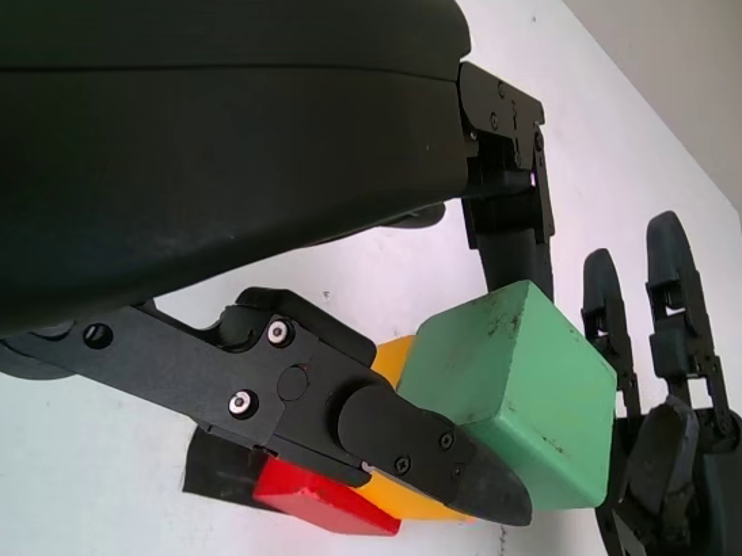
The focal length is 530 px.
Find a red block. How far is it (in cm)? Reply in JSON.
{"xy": [293, 490], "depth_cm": 18.9}
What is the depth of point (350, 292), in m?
0.276
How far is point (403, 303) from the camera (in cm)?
29.9
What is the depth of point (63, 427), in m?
0.178
